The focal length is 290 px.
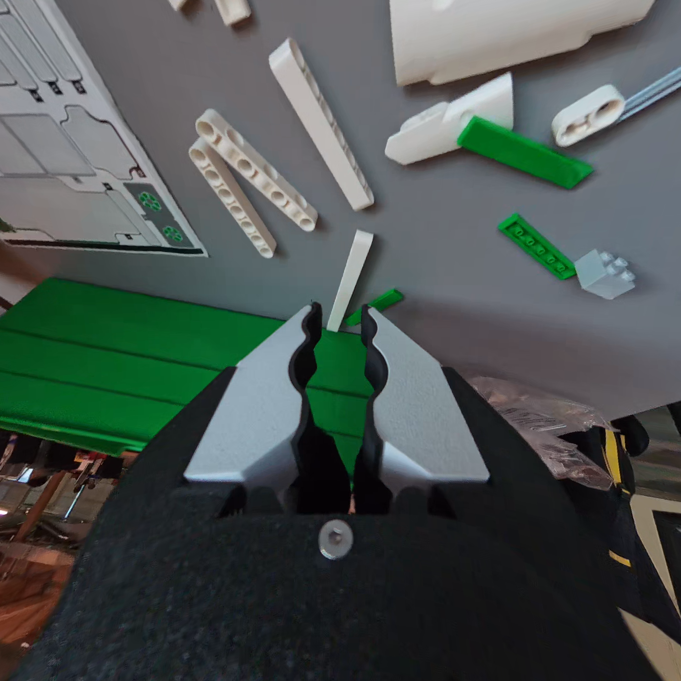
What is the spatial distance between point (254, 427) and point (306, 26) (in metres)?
0.11

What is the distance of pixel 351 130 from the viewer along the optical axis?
10.2cm

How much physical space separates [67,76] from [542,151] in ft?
0.54

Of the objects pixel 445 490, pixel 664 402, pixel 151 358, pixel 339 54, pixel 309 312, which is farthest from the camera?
pixel 664 402

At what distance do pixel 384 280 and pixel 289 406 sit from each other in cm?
10.6

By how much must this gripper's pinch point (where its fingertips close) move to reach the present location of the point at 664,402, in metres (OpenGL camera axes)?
(0.258, -0.064, -0.075)

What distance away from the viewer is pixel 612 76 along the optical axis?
80mm

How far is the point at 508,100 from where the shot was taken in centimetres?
8.2

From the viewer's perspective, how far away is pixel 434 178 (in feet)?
0.36

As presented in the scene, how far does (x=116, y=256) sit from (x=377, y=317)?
176 mm

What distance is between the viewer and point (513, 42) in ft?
0.23

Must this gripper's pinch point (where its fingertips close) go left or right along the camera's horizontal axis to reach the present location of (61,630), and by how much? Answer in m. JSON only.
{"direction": "left", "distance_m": 0.041}

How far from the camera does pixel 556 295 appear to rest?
151 mm

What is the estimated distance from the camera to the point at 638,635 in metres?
2.56

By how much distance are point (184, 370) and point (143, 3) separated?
158mm

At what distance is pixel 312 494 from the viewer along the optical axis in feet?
0.26

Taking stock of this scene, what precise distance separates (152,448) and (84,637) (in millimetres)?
34

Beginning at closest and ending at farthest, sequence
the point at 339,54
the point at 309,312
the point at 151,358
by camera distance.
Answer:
the point at 339,54 < the point at 309,312 < the point at 151,358

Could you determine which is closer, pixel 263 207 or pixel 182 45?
pixel 182 45

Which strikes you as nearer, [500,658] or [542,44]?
[500,658]

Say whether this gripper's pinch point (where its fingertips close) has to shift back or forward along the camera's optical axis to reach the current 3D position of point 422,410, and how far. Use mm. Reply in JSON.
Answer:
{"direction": "back", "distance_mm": 73}

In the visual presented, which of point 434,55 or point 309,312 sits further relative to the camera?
point 309,312

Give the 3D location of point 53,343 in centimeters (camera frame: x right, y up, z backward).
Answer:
(-18.2, -0.2, -18.1)

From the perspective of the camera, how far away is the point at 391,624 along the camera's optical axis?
0.04m

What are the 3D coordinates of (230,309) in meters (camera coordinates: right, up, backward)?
(-0.084, 0.024, -0.216)

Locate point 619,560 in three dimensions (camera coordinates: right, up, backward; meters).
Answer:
(0.678, -0.535, -0.696)

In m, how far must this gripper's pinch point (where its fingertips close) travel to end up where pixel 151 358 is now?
0.13
